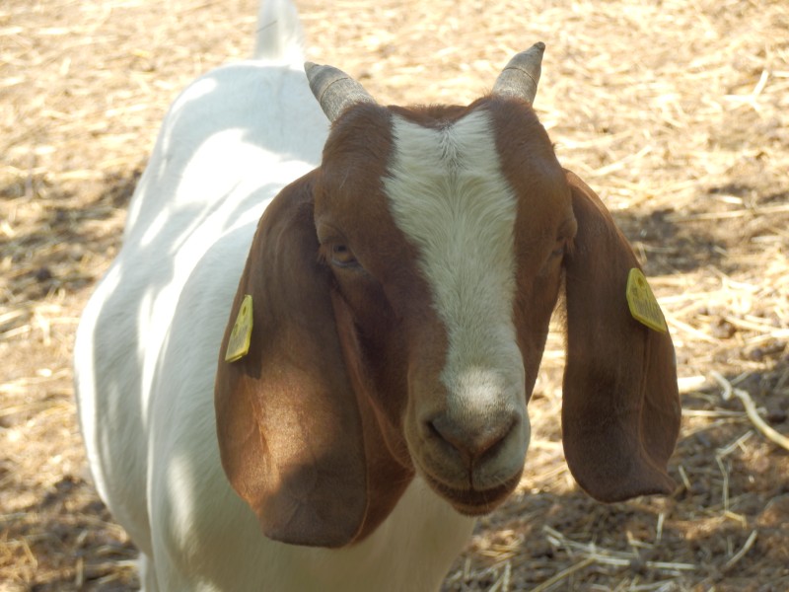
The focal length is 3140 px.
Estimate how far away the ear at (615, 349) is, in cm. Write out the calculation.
Opposite edges: (599, 198), (595, 499)
Real size ≈ 18.5 cm
Apparent size = √((599 - 595)² + (499 - 198)²) = 301 px
Distance = focal length · real size / apparent size = 3140 · 18.5 / 301 = 193.0 cm
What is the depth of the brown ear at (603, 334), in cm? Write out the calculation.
Opposite edges: (599, 198), (595, 499)
Real size ≈ 18.5 cm
Apparent size = √((599 - 595)² + (499 - 198)²) = 301 px
Distance = focal length · real size / apparent size = 3140 · 18.5 / 301 = 193.0 cm
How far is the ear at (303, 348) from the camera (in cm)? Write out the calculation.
Opposite edges: (267, 209), (365, 537)
Real size ≈ 20.4 cm
Apparent size = √((365 - 267)² + (537 - 209)²) = 342 px
Distance = focal length · real size / apparent size = 3140 · 20.4 / 342 = 187.3 cm
